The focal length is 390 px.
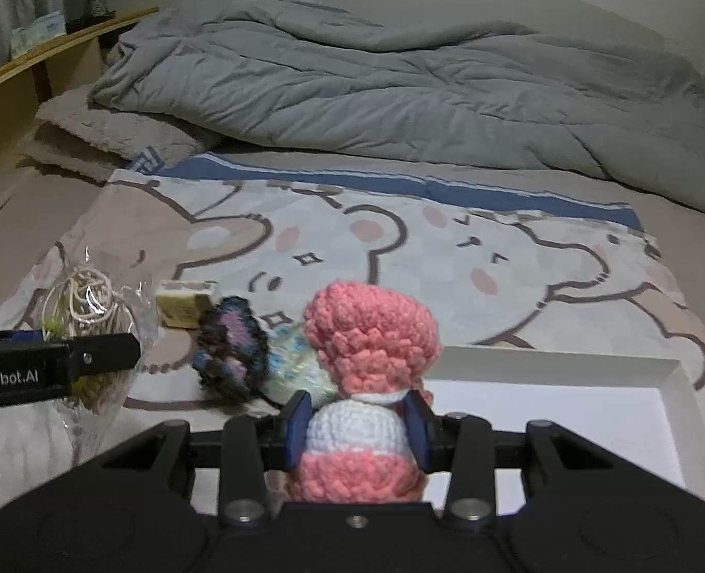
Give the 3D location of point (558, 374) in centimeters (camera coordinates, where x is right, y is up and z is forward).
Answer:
(20.4, -8.5, 33.6)

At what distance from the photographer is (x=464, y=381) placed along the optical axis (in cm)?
35.6

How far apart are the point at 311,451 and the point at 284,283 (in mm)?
353

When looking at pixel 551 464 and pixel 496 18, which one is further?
pixel 496 18

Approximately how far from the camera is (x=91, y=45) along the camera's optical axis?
0.755m

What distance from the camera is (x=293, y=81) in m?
0.698

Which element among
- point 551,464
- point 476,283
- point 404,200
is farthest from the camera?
point 404,200

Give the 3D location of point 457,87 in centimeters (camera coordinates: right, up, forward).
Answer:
(23.4, 45.2, 76.8)

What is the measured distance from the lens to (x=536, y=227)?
528 millimetres

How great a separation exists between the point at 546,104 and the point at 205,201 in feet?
2.255

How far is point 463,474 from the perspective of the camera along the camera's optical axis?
0.065m

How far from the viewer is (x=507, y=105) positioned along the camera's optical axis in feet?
2.233

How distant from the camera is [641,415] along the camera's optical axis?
1.013 feet

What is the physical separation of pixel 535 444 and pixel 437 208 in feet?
1.677

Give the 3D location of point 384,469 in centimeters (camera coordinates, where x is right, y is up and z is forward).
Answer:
(0.9, -5.1, 10.0)

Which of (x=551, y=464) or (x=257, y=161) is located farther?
(x=257, y=161)

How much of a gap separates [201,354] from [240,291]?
135 millimetres

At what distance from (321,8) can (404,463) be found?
3.922 feet

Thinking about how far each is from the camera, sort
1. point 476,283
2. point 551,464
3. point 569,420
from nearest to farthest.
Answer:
1. point 551,464
2. point 569,420
3. point 476,283

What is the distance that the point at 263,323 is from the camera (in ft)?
1.333

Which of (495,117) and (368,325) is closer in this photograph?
(368,325)

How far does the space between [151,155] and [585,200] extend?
0.826 m

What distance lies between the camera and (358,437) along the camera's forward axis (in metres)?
0.107
